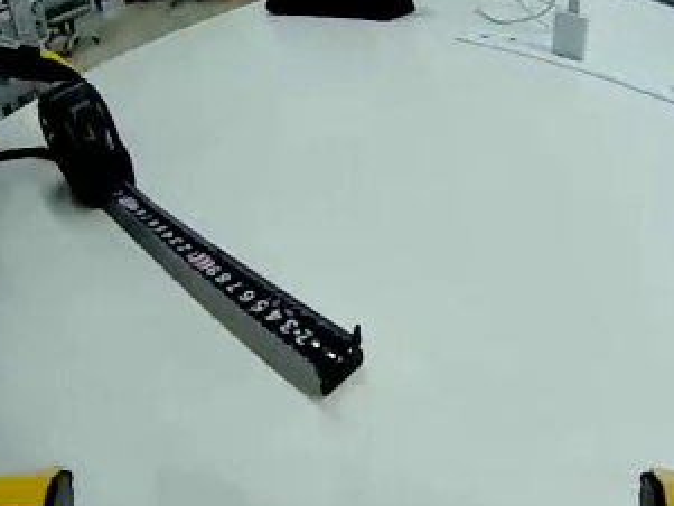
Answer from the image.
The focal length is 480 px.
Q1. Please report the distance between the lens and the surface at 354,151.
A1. 33.2 cm.

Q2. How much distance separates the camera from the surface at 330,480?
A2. 16.2 cm.

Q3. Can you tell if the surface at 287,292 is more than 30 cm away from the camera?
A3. No.

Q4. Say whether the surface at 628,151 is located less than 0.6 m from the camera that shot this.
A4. Yes.

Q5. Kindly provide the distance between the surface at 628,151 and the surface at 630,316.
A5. 17.3 cm.

